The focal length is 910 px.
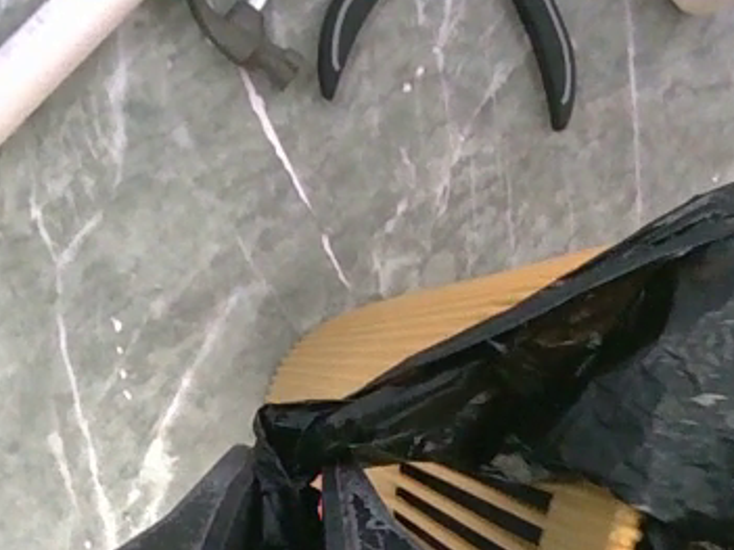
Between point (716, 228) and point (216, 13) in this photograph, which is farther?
point (216, 13)

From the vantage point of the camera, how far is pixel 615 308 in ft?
0.475

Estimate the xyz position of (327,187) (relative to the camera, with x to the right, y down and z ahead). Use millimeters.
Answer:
(-19, -40, 419)

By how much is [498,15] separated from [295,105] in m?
0.113

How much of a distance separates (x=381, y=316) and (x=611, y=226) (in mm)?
177

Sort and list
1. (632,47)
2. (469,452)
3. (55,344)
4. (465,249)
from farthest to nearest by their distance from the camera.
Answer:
(632,47), (465,249), (55,344), (469,452)

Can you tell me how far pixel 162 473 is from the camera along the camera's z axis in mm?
388

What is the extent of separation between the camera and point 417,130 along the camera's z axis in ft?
1.430

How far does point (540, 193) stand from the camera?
457 mm

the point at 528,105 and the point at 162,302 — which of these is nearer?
the point at 162,302

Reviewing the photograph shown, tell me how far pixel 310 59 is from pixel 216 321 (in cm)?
12.6

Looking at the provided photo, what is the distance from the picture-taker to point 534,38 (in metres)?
0.453

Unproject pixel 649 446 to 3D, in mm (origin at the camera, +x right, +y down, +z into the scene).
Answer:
(40, 25, 129)

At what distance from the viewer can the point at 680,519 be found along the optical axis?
0.408 feet

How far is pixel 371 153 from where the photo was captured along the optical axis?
0.428 m

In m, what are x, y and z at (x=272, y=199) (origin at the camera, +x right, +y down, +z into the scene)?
(-0.043, -0.033, 0.410)

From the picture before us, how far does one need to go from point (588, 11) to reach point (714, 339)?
36.8cm

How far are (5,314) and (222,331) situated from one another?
92mm

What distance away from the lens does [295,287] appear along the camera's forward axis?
41.3 cm

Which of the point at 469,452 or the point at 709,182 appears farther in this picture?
the point at 709,182

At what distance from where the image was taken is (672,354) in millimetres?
136

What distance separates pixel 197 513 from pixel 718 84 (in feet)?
1.503

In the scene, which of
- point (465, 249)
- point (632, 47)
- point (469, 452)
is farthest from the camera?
point (632, 47)
